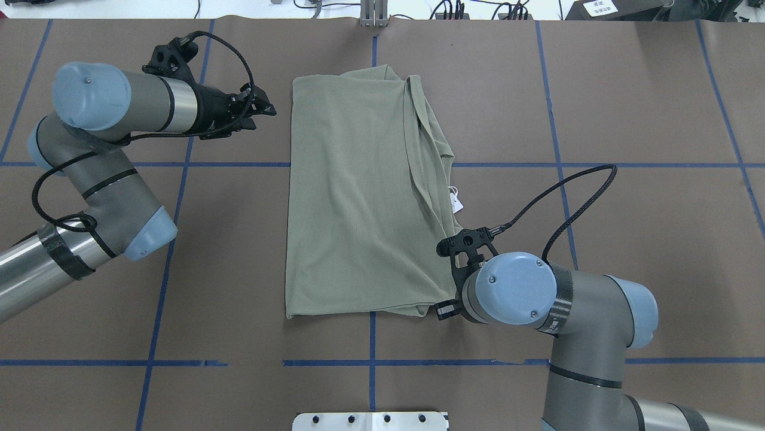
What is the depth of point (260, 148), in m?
0.907
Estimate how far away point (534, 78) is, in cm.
98.2
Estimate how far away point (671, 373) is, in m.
0.759
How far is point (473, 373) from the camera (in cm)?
75.6
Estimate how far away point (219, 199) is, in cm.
86.6
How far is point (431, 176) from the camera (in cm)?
88.4
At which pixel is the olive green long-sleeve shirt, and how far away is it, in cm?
(369, 160), 88.9 cm
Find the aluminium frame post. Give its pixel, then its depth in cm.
(373, 13), 99.2 cm
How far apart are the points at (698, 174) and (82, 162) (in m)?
1.124
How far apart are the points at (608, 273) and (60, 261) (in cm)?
89.7
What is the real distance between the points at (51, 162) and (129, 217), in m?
0.119
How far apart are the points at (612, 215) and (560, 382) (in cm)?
52.1
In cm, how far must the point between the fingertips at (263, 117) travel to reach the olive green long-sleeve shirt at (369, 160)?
23.4
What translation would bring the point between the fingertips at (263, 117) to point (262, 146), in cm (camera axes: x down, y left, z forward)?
3.1, 4.2, 13.5
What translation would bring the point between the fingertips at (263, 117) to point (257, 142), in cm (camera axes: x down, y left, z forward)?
2.2, 5.4, 14.1
